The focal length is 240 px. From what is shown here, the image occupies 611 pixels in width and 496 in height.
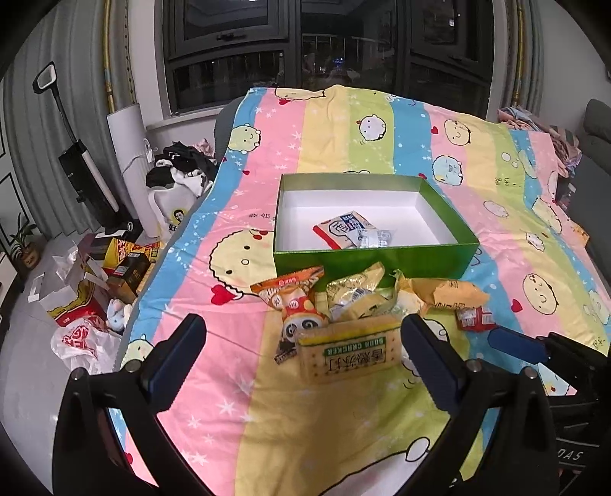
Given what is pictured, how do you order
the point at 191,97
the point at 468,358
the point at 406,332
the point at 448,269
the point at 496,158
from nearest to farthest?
the point at 406,332 < the point at 468,358 < the point at 448,269 < the point at 496,158 < the point at 191,97

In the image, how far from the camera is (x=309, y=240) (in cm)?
36.2

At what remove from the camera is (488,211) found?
0.434 metres

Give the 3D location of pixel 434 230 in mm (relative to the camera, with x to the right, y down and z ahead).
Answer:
(225, -33, 367)

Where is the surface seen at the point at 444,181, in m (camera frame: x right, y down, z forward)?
(0.380, -0.188, 0.544)

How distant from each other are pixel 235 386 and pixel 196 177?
47.2 cm

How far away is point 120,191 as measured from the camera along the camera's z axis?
0.941 metres

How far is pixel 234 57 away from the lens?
838mm

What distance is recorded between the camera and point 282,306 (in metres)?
0.225

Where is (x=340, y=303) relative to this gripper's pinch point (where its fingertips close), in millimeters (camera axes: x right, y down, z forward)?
(35, 21, 106)

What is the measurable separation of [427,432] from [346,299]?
165 mm

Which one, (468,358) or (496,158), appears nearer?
(468,358)

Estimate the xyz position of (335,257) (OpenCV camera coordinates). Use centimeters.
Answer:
(3.1, 0.9, 24.9)

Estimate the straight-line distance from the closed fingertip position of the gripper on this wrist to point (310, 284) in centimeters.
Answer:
11.0

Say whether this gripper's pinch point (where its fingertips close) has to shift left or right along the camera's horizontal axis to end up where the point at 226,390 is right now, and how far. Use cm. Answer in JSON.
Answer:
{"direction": "left", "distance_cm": 7.8}

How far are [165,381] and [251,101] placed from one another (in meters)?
0.657

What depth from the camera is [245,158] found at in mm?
520

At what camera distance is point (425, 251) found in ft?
0.818

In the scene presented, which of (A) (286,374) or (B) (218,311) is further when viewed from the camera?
(B) (218,311)

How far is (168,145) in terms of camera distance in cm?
98.1

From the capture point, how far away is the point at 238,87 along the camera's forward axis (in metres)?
0.967

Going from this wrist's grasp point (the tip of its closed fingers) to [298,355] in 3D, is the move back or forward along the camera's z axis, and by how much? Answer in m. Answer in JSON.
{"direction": "forward", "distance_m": 0.077}

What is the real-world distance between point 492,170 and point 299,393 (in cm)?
75.5

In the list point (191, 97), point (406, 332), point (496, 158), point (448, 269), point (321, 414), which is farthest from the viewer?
point (191, 97)

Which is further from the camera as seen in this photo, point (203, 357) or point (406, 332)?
point (203, 357)

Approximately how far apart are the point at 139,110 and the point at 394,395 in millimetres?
1177

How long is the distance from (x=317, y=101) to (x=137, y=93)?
3.281ft
